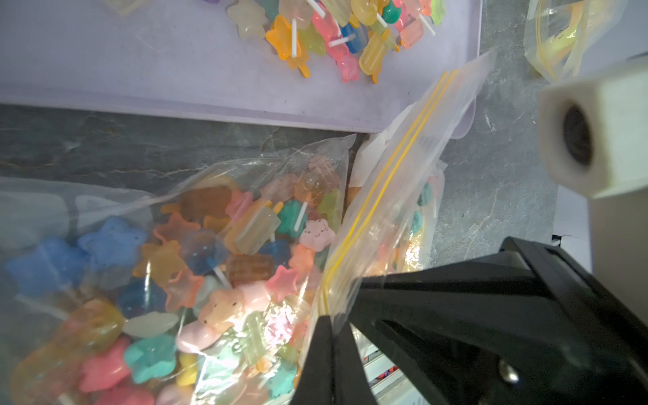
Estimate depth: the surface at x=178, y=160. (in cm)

It's about 12.4 cm away.

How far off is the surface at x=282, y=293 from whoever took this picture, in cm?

Its depth is about 13.5 cm.

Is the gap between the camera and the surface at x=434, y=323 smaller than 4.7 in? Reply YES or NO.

YES

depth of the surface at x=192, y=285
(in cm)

That's 11.4 cm.

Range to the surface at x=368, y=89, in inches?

Roughly 7.2 in from the viewpoint.

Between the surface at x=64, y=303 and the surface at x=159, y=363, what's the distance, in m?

~0.047 m

